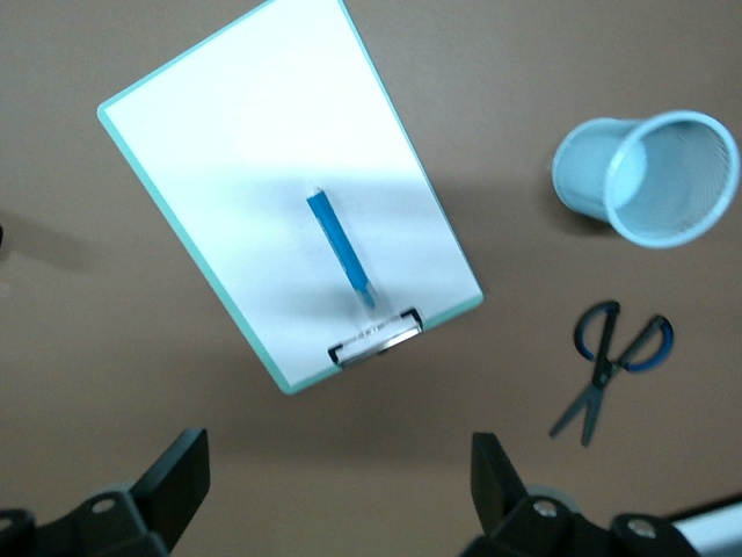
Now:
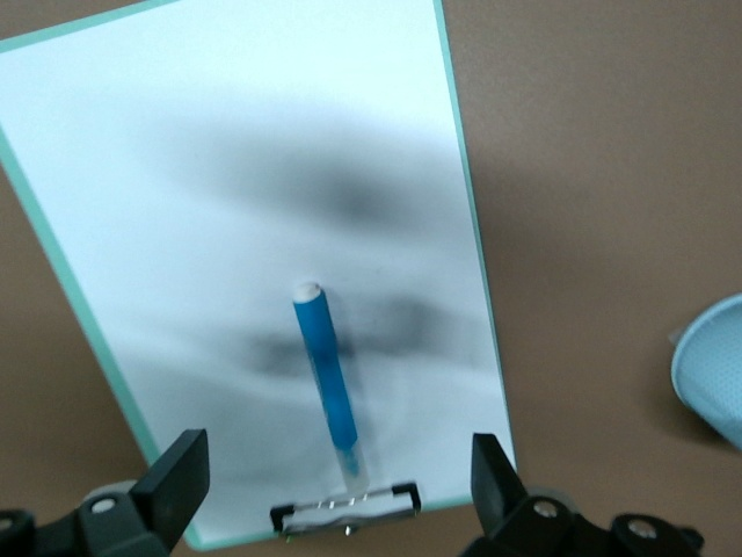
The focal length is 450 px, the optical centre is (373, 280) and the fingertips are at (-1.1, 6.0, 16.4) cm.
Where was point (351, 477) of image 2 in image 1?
[370, 309]
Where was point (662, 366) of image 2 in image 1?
[548, 187]
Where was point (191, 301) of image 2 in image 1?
[248, 215]
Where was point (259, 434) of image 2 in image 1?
[308, 296]
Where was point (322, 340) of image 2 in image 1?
[329, 219]
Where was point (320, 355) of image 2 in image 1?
[330, 228]
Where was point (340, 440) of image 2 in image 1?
[356, 283]
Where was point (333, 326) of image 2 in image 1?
[334, 210]
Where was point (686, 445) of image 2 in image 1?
[585, 238]
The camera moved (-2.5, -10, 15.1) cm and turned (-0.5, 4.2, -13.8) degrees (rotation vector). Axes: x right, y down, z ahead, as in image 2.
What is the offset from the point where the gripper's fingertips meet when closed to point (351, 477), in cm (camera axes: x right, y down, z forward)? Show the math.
Match in image 1: (370, 309)
Lens distortion: small
Without the rotation = (370, 309) rotated by (0.5, -4.2, 13.8) degrees = (331, 300)
Parallax in y = 300 − 477 = -177 px
Pixels from centre = 300 − 280 = 20 px
Depth = (focal length × move down − pixels from centre × move ahead) / parallax = (450 × (-10) − 20 × 15.1) / (-177) = (-4500 − 302) / (-177) = -4802 / (-177) = 27.1 cm
Right of the camera = (x − centre x) × depth / focal length = (351 − 373) × 27.1 / 450 = -1.3 cm
Down from the camera = (y − centre y) × depth / focal length = (477 − 280) × 27.1 / 450 = 11.9 cm
Offset = (right, down, depth) − fingertips = (-1.3, 11.9, 27.1) − (-1.1, 6.0, 16.4) = (-0.2, 5.9, 10.7) cm
Between the fingers? no
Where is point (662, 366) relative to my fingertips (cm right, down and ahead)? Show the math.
Match in image 1: (548, 187)
Lens distortion: small
Without the rotation = (548, 187) rotated by (0.5, -4.2, 13.8) degrees = (528, 225)
Parallax in y = 225 − 366 = -141 px
Pixels from centre = 225 − 280 = -55 px
Depth = (focal length × move down − pixels from centre × move ahead) / parallax = (450 × (-10) − (-55) × 15.1) / (-141) = (-4500 − (-830.5)) / (-141) = -3669.5 / (-141) = 26.0 cm
Right of the camera ≈ 16.9 cm
Down from the camera ≈ 5.0 cm
Offset = (right, down, depth) − fingertips = (16.9, 5.0, 26.0) − (-1.1, 6.0, 16.4) = (18.0, -1.0, 9.6) cm
Between the fingers? no
